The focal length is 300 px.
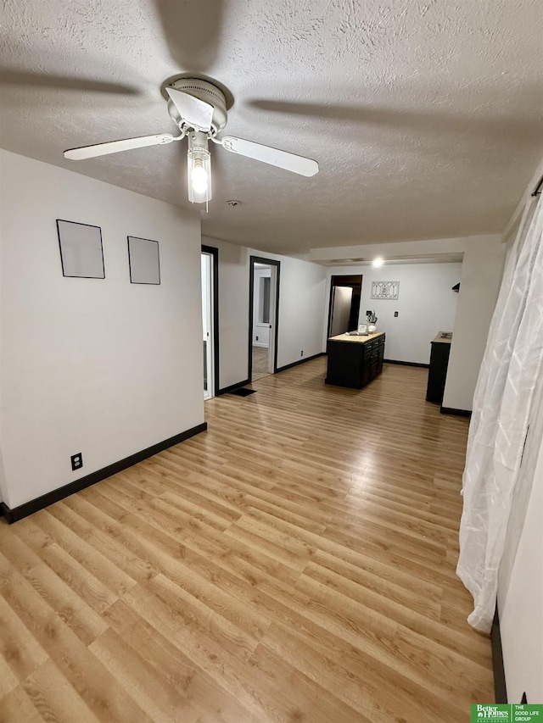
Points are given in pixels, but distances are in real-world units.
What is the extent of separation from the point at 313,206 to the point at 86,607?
121 inches

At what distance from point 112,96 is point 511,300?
2.01 m

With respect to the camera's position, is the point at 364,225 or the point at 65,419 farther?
the point at 364,225

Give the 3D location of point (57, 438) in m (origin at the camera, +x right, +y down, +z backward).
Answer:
(-1.56, 0.56, -2.21)

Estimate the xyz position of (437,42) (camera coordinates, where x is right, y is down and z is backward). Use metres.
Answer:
(0.50, -0.97, -0.92)

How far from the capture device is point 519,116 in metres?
1.26

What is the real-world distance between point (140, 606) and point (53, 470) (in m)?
1.25

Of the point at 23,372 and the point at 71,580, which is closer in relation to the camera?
the point at 71,580

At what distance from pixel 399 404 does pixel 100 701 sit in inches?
169

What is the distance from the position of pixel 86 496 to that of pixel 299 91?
283 cm

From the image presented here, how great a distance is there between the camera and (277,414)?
4.09 meters

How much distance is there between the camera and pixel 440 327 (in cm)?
664

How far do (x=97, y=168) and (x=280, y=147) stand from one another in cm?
124

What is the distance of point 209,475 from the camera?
104 inches

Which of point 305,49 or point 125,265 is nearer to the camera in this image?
point 305,49

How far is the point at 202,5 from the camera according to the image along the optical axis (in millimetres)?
834

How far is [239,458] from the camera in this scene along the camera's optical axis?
2959 mm

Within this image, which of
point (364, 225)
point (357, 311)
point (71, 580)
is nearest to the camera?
point (71, 580)

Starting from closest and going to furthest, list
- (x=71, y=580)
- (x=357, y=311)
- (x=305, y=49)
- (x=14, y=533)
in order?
(x=305, y=49)
(x=71, y=580)
(x=14, y=533)
(x=357, y=311)

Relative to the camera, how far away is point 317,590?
5.38ft

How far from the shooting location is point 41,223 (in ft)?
6.42

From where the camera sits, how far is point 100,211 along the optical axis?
2248mm

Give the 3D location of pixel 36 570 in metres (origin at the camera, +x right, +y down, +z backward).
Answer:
(-1.32, 1.17, -1.70)
